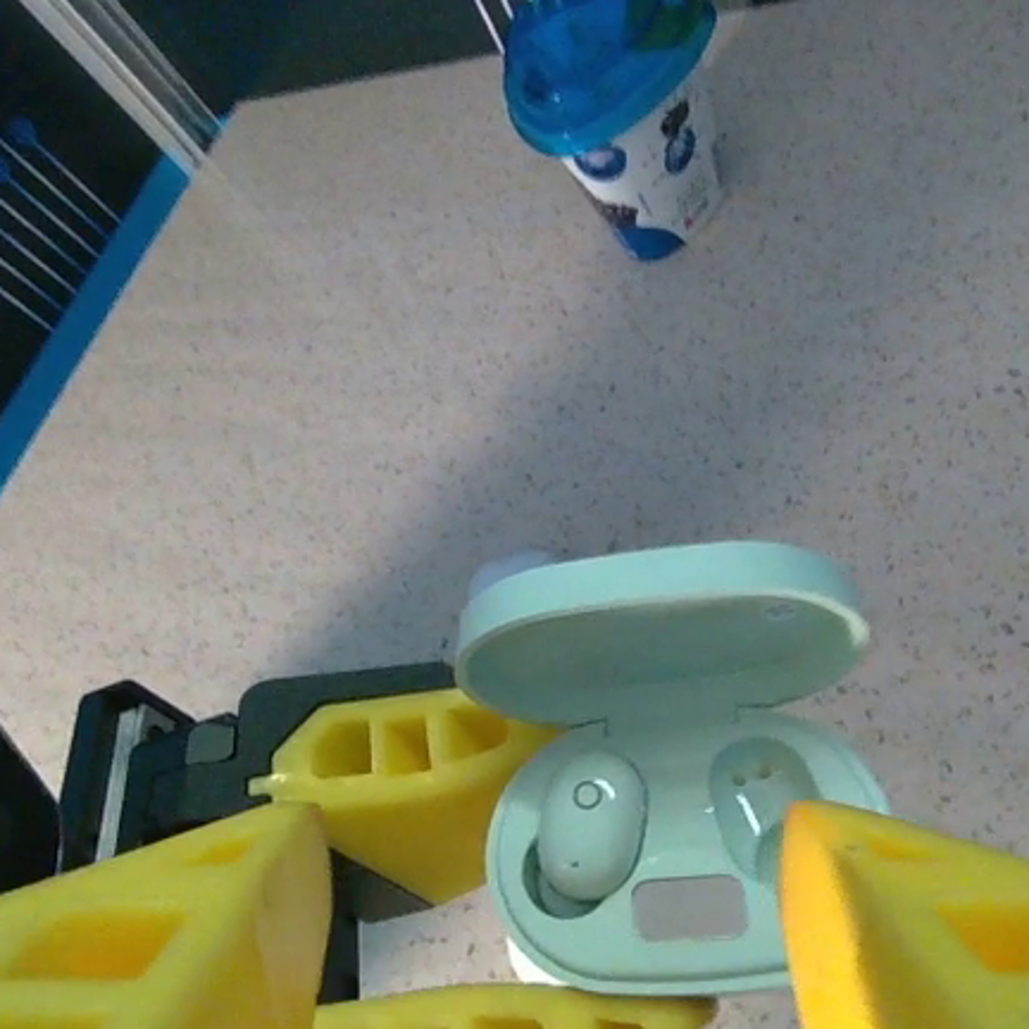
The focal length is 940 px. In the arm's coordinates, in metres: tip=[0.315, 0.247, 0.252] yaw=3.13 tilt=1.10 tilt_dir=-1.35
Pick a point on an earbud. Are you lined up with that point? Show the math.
Earbud: at (596, 799)
Spot straight below the gripper: (685, 924)
Offset right in the picture ≈ -0.011 m
Offset up in the picture ≈ 0.017 m
Picture right, in the arm's axes = (cos(yaw), sin(yaw)) = (cos(3.13), sin(3.13)) = (-1.000, 0.012)
Picture up, in the arm's axes = (-sin(yaw), cos(yaw)) = (-0.012, -1.000)
Move = offset right · picture right + offset up · picture up = -0.011 · (-1.000, 0.012) + 0.017 · (-0.012, -1.000) = (0.011, -0.017) m
Goal = tip + move = (0.315, 0.247) + (0.011, -0.017) = (0.326, 0.230) m
Distance to move = √(0.011² + (-0.017)²) = 0.02025 m
Lined up (within 0.02 m)? 0.02025 ≥ 0.02, so no
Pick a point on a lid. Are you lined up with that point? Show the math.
Lid: at (708, 627)
Spot straight below the gripper: (685, 924)
Offset right in the picture ≈ 0.010 m
Offset up in the picture ≈ 0.038 m
Picture right, in the arm's axes = (cos(yaw), sin(yaw)) = (cos(3.13), sin(3.13)) = (-1.000, 0.012)
Picture up, in the arm's axes = (-sin(yaw), cos(yaw)) = (-0.012, -1.000)
Move = offset right · picture right + offset up · picture up = 0.010 · (-1.000, 0.012) + 0.038 · (-0.012, -1.000) = (-0.010, -0.038) m
Goal = tip + move = (0.315, 0.247) + (-0.010, -0.038) = (0.305, 0.209) m
Distance to move = √((-0.010)² + (-0.038)²) = 0.039 m
Lined up (within 0.02 m)? 0.039 ≥ 0.02, so no
